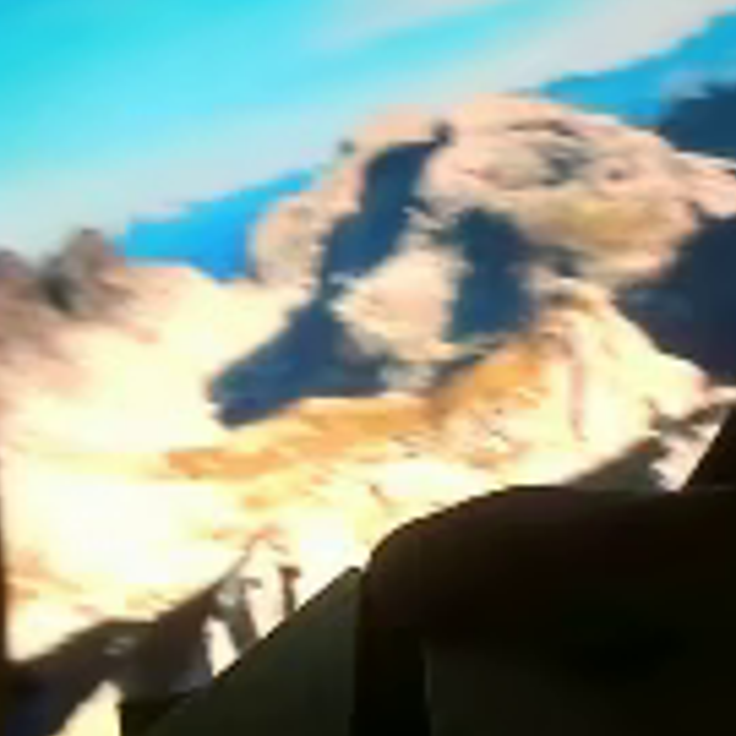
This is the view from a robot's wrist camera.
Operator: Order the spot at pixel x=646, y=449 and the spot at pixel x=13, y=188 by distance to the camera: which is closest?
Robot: The spot at pixel x=646, y=449
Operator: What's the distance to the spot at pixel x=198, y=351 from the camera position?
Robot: About 37.0 inches
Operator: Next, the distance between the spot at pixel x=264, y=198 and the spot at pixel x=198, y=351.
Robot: About 5.7 inches
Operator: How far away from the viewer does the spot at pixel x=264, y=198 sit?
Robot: About 39.9 inches
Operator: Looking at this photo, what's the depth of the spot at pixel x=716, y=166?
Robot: About 38.2 inches
